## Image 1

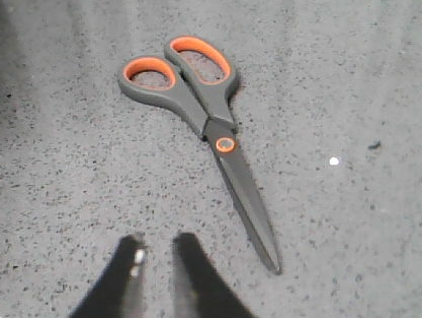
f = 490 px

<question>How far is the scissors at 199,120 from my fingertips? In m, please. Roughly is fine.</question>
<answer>0.19 meters.</answer>
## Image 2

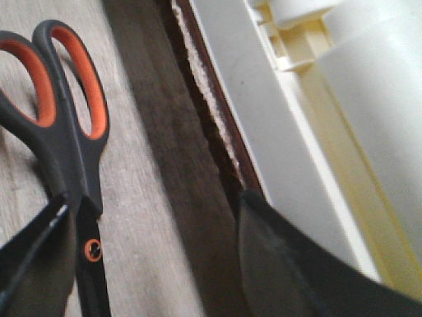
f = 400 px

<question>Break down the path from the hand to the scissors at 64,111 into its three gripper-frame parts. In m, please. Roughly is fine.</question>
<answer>0.05 meters to the left, 0.00 meters up, 0.09 meters forward.</answer>
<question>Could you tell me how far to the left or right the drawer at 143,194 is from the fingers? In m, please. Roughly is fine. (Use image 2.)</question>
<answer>0.01 meters to the left.</answer>
